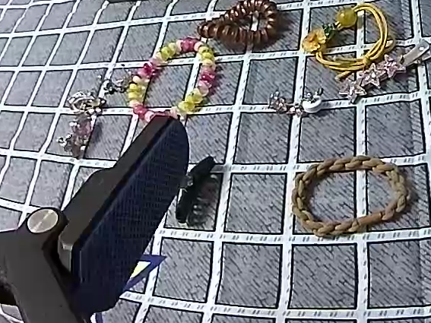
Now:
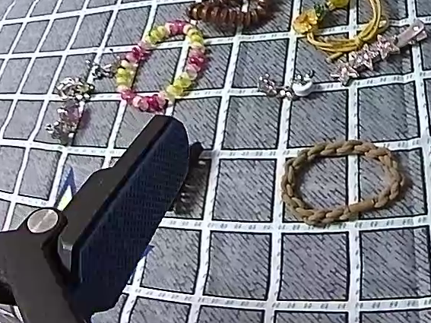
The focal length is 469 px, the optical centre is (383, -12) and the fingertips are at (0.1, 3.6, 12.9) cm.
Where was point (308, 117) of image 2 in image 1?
[317, 133]
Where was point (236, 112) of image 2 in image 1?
[247, 128]
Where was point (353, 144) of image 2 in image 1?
[361, 159]
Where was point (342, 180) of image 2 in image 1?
[350, 194]
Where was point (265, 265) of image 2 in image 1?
[276, 275]
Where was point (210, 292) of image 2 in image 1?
[222, 301]
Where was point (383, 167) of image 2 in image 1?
[390, 182]
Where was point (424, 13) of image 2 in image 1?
[429, 33]
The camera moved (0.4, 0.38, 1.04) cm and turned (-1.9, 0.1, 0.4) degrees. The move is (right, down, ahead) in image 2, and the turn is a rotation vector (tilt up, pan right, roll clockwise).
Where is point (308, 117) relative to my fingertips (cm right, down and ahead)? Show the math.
Same point in image 1: (317, 133)
Lens distortion: small
With the camera's turn undone = (317, 133) rotated by (1.9, -0.1, -0.4) degrees = (318, 117)
Parallax in x = 318 − 308 = 10 px
Pixels from centre = 318 − 383 = -65 px
Depth = (focal length × move right − pixels from centre × move ahead) ÷ parallax = (469 × 0.4 − (-65) × 1.04) ÷ 10 = (187.6 − (-67.6)) ÷ 10 = 255.2 ÷ 10 = 25.5 cm
Right of the camera ≈ -4.3 cm
Down from the camera ≈ 7.3 cm
From the fingertips = (right, down, depth) − fingertips = (-4.3, 7.3, 25.5) − (0.1, 3.6, 12.9) = (-4.4, 3.7, 12.6) cm
Between the fingers? no
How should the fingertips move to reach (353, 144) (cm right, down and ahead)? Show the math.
Same point in image 1: (361, 159)
Lens distortion: small
With the camera's turn undone = (361, 159) rotated by (1.9, -0.1, -0.4) degrees = (362, 142)
Parallax in x = 362 − 353 = 9 px, too small to triangulate
Estimated depth ≈ 23.5 cm
Right of the camera ≈ -1.5 cm
Down from the camera ≈ 8.1 cm
From the fingertips = (right, down, depth) − fingertips = (-1.5, 8.1, 23.5) − (0.1, 3.6, 12.9) = (-1.6, 4.5, 10.6) cm
Between the fingers? no
